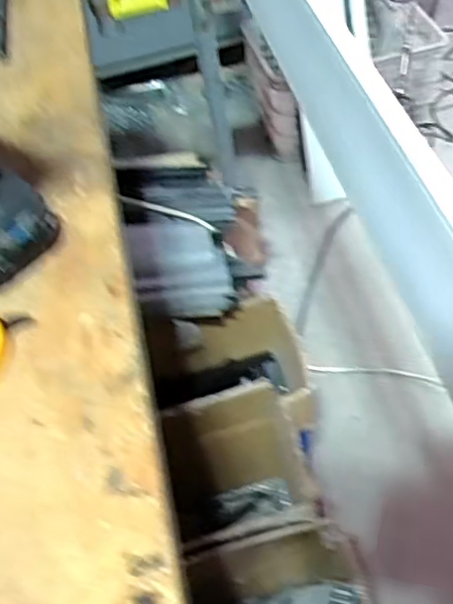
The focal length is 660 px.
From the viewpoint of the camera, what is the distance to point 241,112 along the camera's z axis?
2.16 meters

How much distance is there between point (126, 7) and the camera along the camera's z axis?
3.383ft

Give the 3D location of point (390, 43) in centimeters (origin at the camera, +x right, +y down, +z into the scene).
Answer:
(51.4, -81.3, 204.9)

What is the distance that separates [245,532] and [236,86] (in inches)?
69.34

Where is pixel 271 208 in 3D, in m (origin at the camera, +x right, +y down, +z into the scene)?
(0.124, -0.258, 1.833)

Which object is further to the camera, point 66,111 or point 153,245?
point 153,245

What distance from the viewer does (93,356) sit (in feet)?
1.56

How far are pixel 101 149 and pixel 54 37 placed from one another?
9.40 inches

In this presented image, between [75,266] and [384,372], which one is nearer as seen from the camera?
[75,266]

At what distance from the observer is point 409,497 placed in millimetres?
1319

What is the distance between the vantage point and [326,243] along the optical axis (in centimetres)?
182.3

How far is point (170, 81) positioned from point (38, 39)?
1617 millimetres

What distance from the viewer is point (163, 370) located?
121.5 centimetres

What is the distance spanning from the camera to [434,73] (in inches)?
76.53

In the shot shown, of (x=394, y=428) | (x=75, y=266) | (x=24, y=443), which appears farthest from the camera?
(x=394, y=428)

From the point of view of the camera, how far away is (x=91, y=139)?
2.092 feet

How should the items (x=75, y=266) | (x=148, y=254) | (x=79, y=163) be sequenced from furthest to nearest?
(x=148, y=254), (x=79, y=163), (x=75, y=266)

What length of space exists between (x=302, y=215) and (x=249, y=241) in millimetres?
420

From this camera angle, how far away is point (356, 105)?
61.3 centimetres

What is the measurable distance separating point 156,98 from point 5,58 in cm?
160.5

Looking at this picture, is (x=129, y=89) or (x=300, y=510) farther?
(x=129, y=89)

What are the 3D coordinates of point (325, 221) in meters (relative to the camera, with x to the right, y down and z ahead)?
(0.276, -0.223, 1.832)

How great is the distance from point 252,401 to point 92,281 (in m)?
0.45
